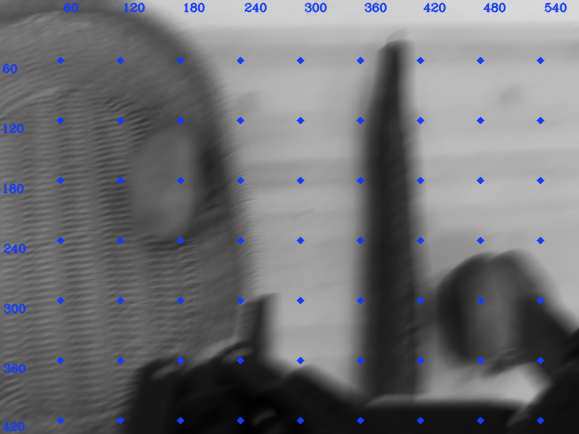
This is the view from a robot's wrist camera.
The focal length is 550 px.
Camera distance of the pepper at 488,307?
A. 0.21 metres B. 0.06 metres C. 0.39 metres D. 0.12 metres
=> C
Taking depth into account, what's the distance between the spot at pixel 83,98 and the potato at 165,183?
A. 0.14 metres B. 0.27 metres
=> A
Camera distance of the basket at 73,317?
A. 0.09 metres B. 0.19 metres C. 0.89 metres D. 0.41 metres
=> D
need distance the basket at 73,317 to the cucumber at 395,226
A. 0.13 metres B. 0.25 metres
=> B
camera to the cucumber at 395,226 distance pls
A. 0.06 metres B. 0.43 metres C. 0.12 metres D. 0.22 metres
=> B
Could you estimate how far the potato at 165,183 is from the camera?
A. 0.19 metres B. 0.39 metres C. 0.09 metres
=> B
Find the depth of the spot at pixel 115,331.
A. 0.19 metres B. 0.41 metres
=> B
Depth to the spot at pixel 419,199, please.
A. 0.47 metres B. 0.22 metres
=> A
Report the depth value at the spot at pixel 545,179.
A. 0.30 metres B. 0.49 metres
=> B
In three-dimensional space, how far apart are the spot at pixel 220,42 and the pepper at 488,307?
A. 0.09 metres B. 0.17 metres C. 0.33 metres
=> C
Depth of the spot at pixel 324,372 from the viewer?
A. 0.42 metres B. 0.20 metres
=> A
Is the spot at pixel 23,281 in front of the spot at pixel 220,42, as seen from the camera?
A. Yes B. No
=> A
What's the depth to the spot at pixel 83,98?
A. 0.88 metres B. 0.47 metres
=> B
